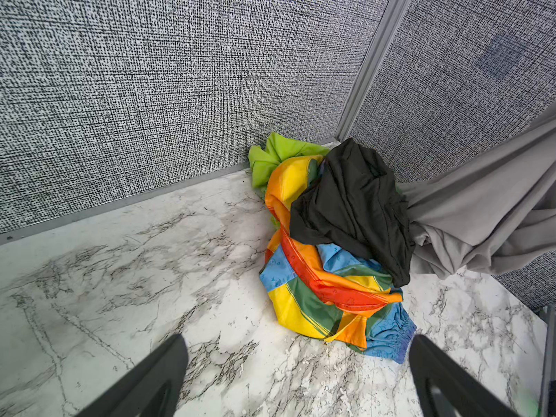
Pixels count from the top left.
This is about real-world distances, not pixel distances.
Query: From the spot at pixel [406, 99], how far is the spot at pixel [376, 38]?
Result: 17.5 cm
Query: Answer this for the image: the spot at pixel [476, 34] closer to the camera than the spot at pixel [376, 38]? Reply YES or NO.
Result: YES
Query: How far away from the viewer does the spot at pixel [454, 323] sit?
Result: 43.4 cm
